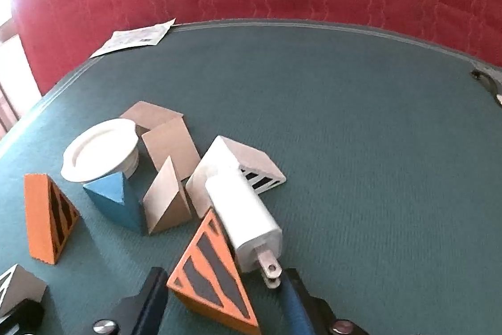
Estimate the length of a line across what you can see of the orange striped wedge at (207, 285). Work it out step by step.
Physical size ≈ 2.6 cm
Edges: (178, 297), (238, 273)
Size in the image = √((238 − 178)² + (297 − 273)²) = 65 px
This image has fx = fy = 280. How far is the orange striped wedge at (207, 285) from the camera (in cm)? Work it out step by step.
Depth = focal length × physical size ÷ size in the image = 280 × 2.6 ÷ 65 = 11.2 cm
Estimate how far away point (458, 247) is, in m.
0.116
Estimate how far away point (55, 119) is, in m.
0.282
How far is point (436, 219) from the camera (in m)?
0.131
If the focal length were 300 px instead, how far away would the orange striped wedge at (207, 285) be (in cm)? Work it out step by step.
Depth = focal length × physical size ÷ size in the image = 300 × 2.6 ÷ 65 = 12.0 cm
